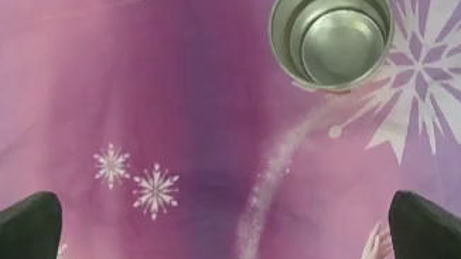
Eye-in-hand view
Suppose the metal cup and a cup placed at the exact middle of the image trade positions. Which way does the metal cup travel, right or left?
left

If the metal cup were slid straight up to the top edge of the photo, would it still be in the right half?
yes

